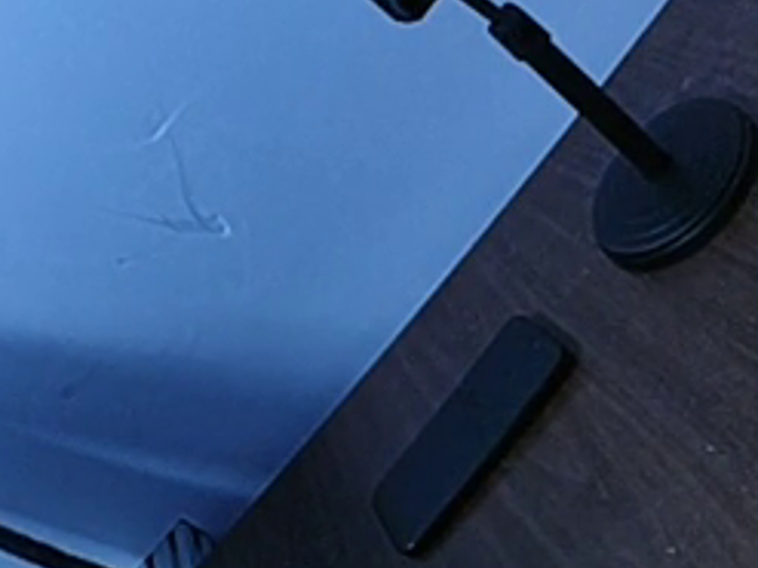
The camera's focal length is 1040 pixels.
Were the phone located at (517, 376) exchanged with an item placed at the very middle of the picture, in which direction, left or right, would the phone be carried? left
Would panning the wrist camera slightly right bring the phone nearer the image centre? yes
